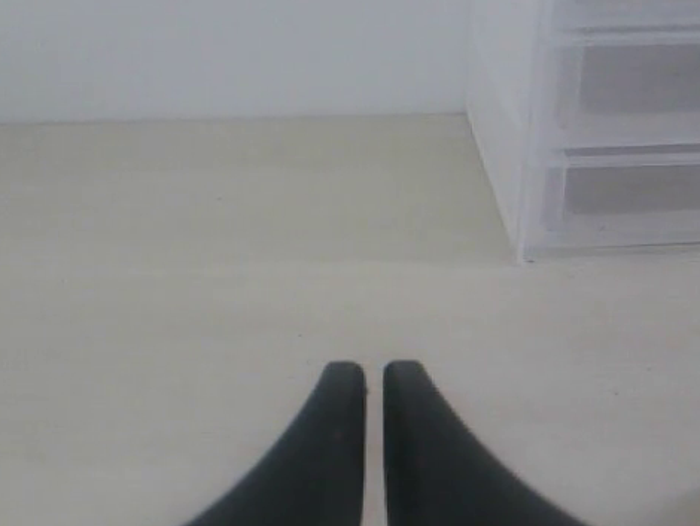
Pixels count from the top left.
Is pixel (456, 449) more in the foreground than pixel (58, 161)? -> Yes.
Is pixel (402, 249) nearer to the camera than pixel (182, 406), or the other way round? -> Pixel (182, 406).
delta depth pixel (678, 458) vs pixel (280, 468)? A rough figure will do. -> About 25 cm.
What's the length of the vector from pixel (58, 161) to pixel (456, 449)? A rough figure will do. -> About 60 cm.
